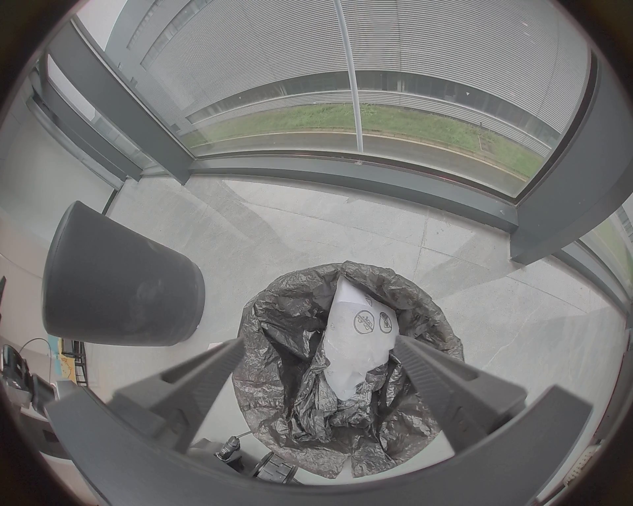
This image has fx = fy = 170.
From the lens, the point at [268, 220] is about 0.516 meters away.
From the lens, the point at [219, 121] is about 0.487 meters away.
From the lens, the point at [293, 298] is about 0.168 meters away.
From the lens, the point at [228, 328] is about 0.427 meters away.
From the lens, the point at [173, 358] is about 0.446 meters away.
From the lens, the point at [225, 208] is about 0.600 meters away.
